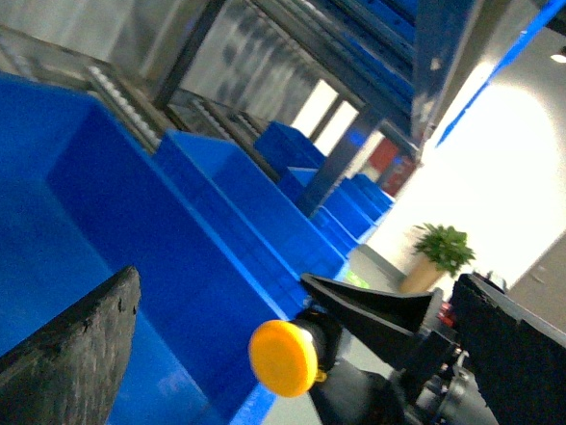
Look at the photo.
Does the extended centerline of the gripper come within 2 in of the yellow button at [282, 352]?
No.

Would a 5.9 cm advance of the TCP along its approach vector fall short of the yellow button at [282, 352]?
Yes.

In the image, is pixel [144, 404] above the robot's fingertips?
No.

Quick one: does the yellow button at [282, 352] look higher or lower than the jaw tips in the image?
Lower.

